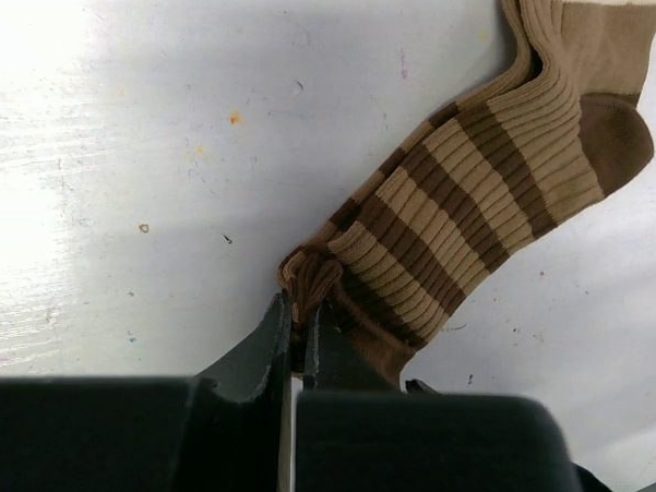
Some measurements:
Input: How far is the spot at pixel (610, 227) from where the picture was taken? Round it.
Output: Roughly 21 centimeters.
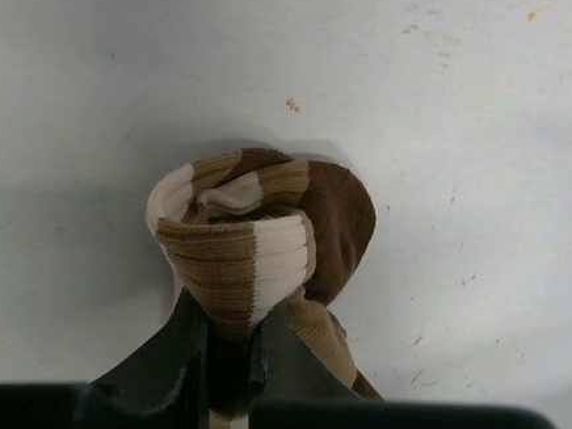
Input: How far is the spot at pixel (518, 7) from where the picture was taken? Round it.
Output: Roughly 19 centimeters.
